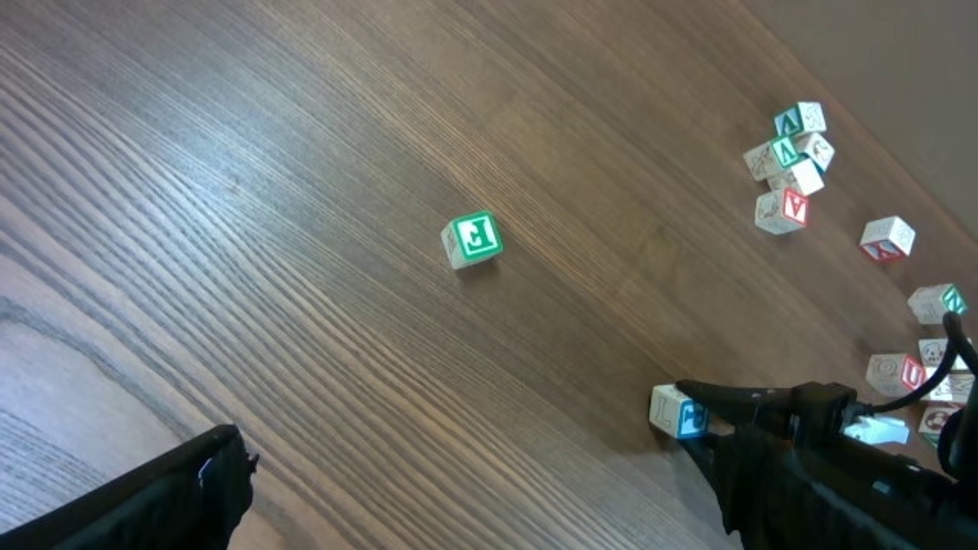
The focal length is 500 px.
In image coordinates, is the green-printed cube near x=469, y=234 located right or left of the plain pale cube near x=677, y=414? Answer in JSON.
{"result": "left"}
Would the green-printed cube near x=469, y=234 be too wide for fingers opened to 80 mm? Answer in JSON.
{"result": false}
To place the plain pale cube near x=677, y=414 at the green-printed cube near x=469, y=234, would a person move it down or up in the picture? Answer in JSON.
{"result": "up"}
